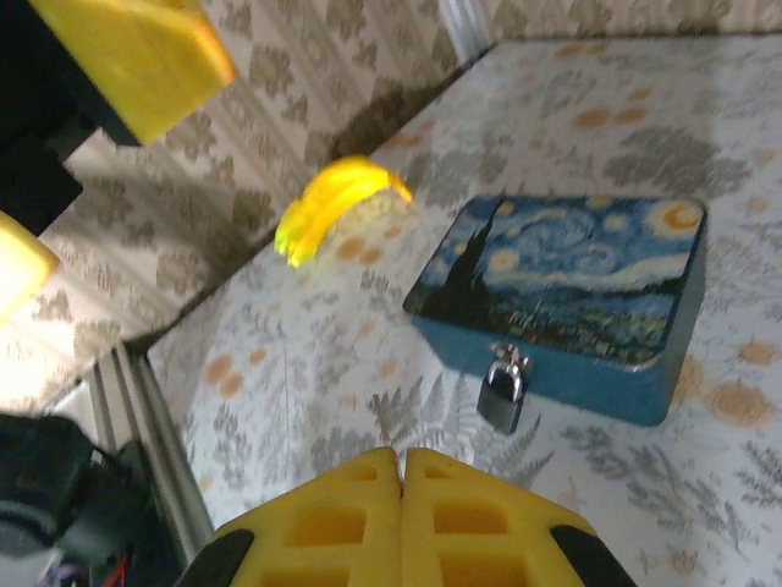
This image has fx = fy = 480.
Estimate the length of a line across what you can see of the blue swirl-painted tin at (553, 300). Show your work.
Physical span ~ 14.5 cm
Endpoints: (552, 398), (555, 196)
Span in the image = sqrt((555 - 552)**2 + (398 - 196)**2) = 202 px
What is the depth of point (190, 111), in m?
0.14
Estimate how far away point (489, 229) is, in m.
0.36
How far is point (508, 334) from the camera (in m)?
0.29
